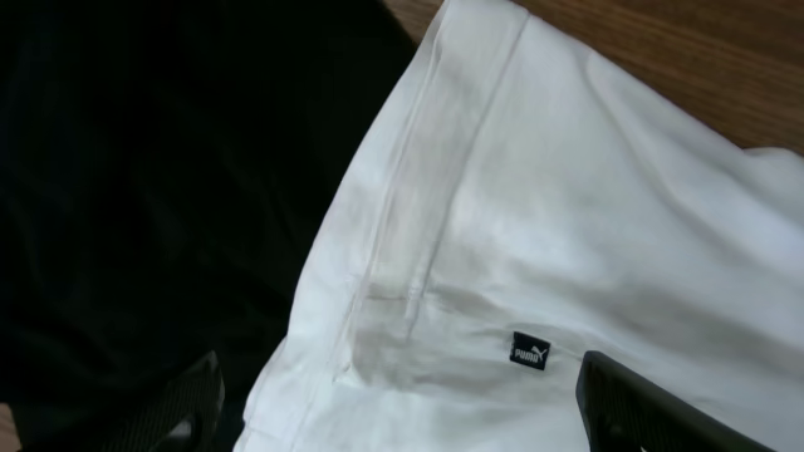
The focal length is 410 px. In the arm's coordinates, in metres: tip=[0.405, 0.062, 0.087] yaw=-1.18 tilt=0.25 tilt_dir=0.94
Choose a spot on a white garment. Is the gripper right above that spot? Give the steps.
White garment: at (550, 214)
Going straight down, the gripper lands at: (425, 263)
Offset right in the picture ≈ 0.052 m
Offset up in the picture ≈ 0.020 m
Picture right, in the arm's axes = (cos(yaw), sin(yaw)) = (cos(-1.18), sin(-1.18)) = (0.381, -0.925)
Picture up, in the arm's axes = (-sin(yaw), cos(yaw)) = (0.925, 0.381)
Move = offset right · picture right + offset up · picture up = 0.052 · (0.381, -0.925) + 0.020 · (0.925, 0.381) = (0.038, -0.040) m
New position = tip + move = (0.405, 0.062) + (0.038, -0.040) = (0.443, 0.022) m
Distance to move = √(0.038² + (-0.040)²) = 0.055 m
Lined up (within 0.02 m)? 0.055 ≥ 0.02, so no
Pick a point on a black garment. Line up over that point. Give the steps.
Black garment: at (191, 106)
Going straight down, the gripper lands at: (425, 263)
Offset right in the picture ≈ -0.091 m
Offset up in the picture ≈ 0.062 m
Picture right, in the arm's axes = (cos(yaw), sin(yaw)) = (cos(-1.18), sin(-1.18)) = (0.381, -0.925)
Picture up, in the arm's axes = (-sin(yaw), cos(yaw)) = (0.925, 0.381)
Move = offset right · picture right + offset up · picture up = -0.091 · (0.381, -0.925) + 0.062 · (0.925, 0.381) = (0.023, 0.108) m
New position = tip + move = (0.405, 0.062) + (0.023, 0.108) = (0.428, 0.170) m
Distance to move = √(0.023² + 0.108²) = 0.110 m
Lined up before moving (within 0.02 m)? 0.110 ≥ 0.02, so no
